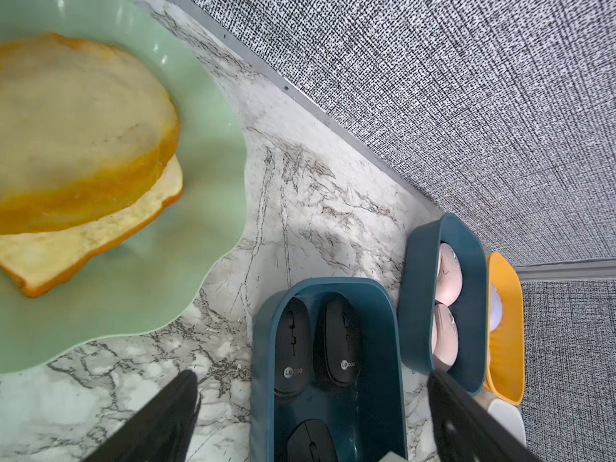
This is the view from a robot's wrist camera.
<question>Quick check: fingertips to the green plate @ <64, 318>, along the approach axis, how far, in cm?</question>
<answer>About 5.3cm.</answer>
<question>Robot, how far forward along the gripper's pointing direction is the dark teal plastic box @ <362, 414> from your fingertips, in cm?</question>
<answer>About 11.6cm.</answer>
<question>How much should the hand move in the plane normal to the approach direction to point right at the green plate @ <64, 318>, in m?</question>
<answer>Left 0.142m; down 0.021m.</answer>
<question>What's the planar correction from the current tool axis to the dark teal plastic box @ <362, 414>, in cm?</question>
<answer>Right 6.4cm; down 21.9cm.</answer>
